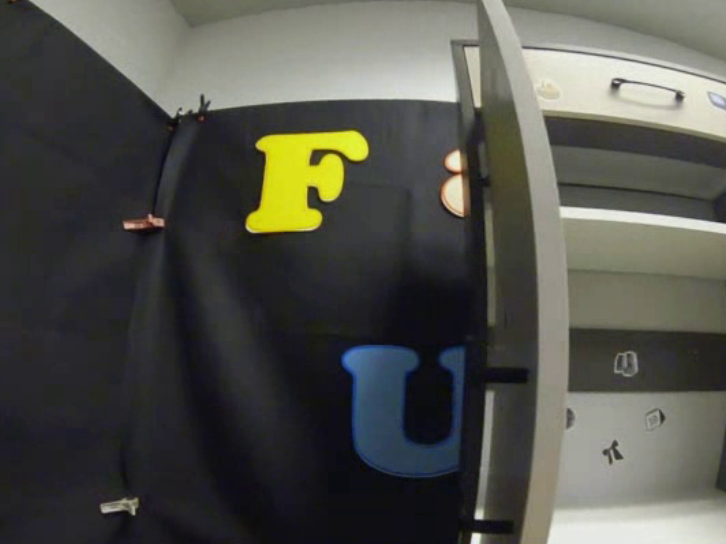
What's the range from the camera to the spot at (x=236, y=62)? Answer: about 50.9 in
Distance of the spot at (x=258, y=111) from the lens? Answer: about 42.2 in
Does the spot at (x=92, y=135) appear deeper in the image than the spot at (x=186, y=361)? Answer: no
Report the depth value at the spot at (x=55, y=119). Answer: about 23.1 in
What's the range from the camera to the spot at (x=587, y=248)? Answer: about 22.6 in
